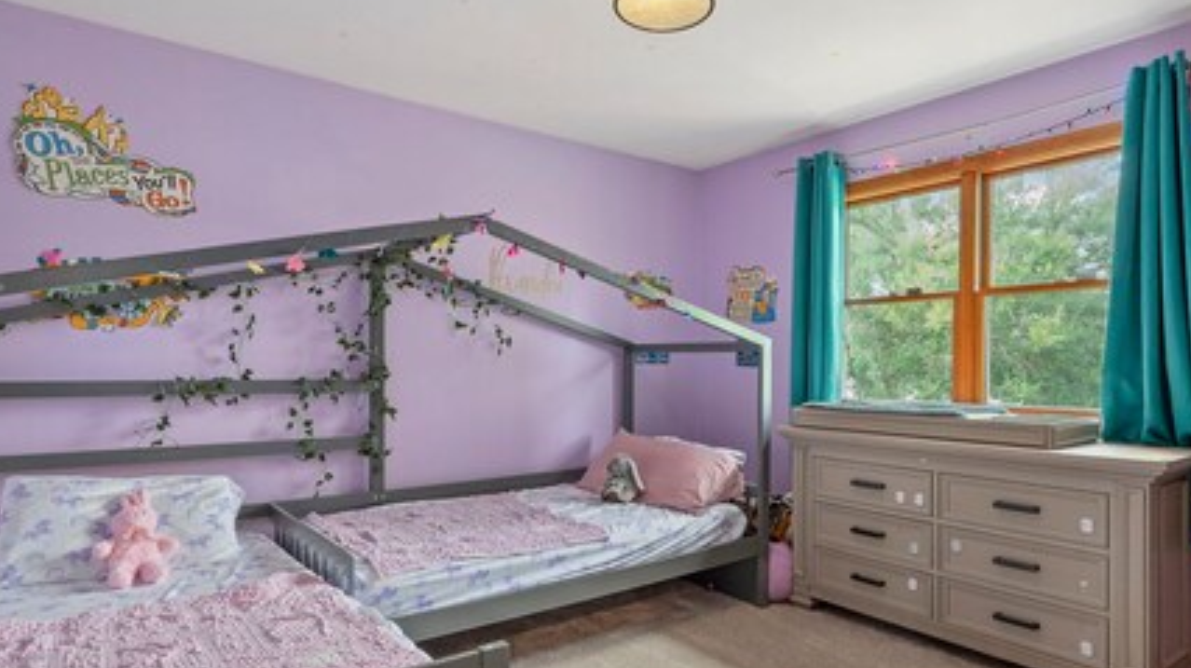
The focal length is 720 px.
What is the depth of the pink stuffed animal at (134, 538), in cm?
220.9
